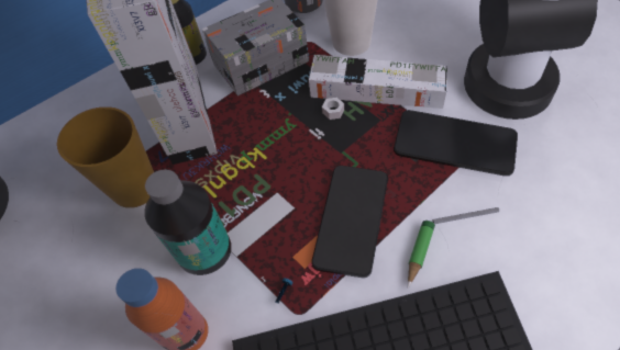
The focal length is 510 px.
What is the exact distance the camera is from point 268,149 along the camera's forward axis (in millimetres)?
681

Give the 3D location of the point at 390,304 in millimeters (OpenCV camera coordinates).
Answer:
(87, 140, 539)

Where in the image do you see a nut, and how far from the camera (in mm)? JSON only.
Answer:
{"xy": [333, 103], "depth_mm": 706}

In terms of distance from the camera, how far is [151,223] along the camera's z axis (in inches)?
20.13

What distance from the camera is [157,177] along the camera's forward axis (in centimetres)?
49.2

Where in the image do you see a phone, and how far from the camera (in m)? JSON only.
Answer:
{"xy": [351, 222], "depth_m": 0.602}

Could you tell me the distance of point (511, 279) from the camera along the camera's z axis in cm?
55.5

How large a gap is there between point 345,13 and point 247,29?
13.2 centimetres

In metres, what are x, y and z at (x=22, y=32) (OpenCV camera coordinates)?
(-0.477, -0.237, 0.935)

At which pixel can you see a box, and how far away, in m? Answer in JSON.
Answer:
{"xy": [257, 44], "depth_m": 0.693}

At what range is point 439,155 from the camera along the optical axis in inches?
25.37

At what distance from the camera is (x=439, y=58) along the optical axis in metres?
0.752

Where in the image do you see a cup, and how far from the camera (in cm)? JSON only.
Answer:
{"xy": [100, 145], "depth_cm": 63.3}

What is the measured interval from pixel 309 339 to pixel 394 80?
1.170ft

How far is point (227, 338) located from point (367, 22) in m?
0.455

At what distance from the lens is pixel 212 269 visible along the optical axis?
23.05 inches

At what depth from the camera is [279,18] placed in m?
0.718

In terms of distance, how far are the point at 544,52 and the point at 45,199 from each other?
64.3cm
